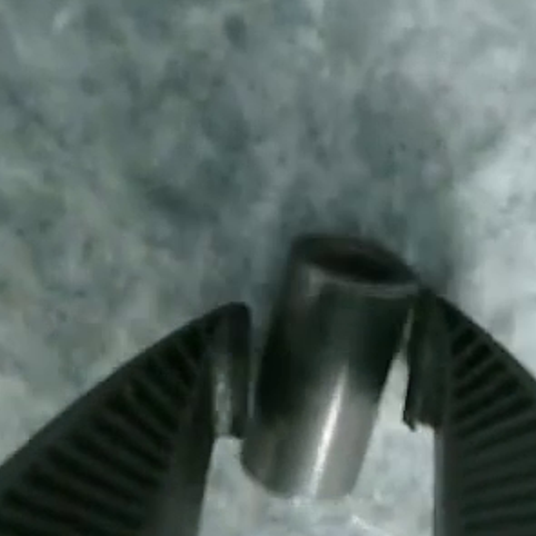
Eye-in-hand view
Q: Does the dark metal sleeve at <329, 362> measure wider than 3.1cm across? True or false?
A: false
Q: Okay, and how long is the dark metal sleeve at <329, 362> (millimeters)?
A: 37mm
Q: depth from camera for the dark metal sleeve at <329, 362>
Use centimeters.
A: 10.9cm
